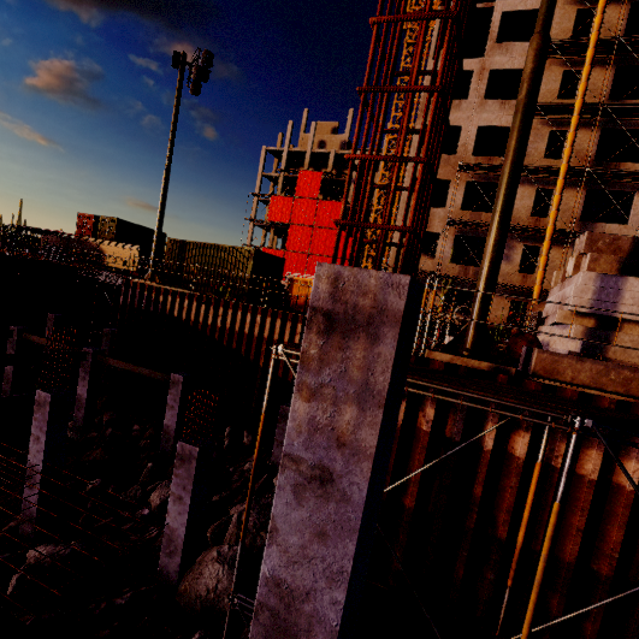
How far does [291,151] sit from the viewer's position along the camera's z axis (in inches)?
2473

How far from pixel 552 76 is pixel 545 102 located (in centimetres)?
325

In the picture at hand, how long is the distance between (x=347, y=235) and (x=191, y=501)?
28.3 feet

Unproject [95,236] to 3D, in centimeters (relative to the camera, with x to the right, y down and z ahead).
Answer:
(-2223, -819, 4052)

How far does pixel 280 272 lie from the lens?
2043cm

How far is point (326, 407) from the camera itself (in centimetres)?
238

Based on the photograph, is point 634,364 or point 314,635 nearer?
point 314,635

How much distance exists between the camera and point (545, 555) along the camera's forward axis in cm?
420

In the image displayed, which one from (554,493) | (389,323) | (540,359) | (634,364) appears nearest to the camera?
(389,323)

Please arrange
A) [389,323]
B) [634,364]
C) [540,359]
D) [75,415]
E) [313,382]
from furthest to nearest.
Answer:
[75,415]
[634,364]
[540,359]
[313,382]
[389,323]

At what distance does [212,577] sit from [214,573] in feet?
0.37

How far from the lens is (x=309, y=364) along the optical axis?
2434mm

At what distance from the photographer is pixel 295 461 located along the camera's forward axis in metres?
2.45

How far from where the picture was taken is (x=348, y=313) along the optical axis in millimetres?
2348

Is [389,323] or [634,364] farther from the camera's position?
[634,364]

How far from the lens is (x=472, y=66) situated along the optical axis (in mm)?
29148

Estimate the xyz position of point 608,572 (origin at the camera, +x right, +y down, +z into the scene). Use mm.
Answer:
(4305, 3760, 5260)

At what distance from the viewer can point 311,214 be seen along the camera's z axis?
58233 millimetres

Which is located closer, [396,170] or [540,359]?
[396,170]

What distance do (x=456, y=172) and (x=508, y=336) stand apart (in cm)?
1230

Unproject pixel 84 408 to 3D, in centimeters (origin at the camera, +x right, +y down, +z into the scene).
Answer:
(-1034, 398, 1748)

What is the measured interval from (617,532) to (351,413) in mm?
5733

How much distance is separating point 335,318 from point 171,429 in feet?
49.8
